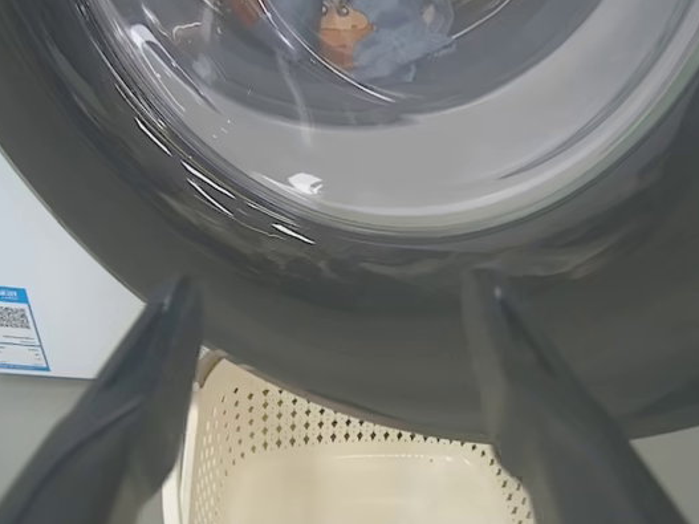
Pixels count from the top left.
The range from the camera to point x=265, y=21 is 40 cm.
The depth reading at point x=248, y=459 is 56 cm.
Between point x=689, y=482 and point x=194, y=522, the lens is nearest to point x=194, y=522.
